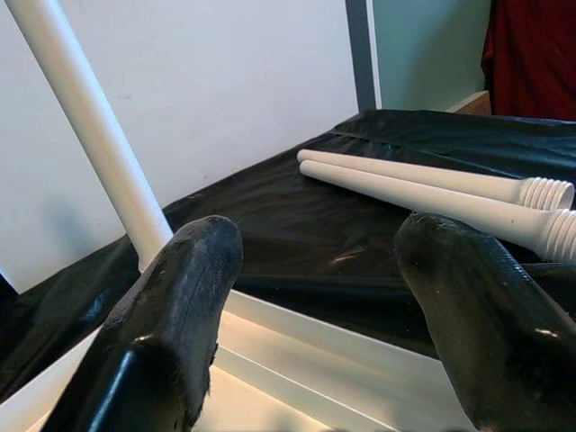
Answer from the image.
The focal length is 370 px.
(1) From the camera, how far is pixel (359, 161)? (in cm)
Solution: Depth: 55 centimetres.
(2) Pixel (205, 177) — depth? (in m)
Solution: Looks like 0.65 metres.
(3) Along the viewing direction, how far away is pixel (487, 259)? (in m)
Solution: I'd estimate 0.07 metres.
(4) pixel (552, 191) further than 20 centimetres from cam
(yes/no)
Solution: yes
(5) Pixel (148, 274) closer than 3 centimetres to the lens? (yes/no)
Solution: no
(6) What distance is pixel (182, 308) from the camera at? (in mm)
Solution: Its depth is about 62 millimetres.
